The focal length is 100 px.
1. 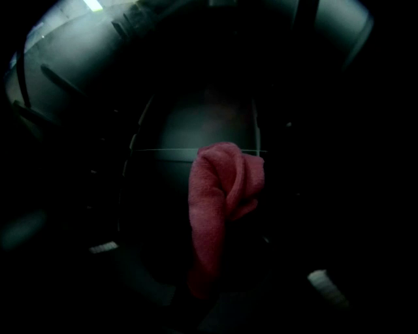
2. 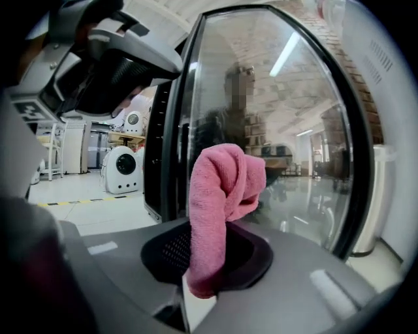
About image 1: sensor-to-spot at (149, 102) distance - 226 mm
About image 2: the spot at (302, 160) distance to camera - 357 mm
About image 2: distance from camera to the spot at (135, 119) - 1249 mm
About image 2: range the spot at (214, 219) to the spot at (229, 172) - 41 mm
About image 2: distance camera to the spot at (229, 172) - 84 mm
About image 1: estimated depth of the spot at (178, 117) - 201 mm
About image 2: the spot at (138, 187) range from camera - 809 mm
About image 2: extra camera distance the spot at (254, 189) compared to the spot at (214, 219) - 24 mm
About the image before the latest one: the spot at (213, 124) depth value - 185 mm
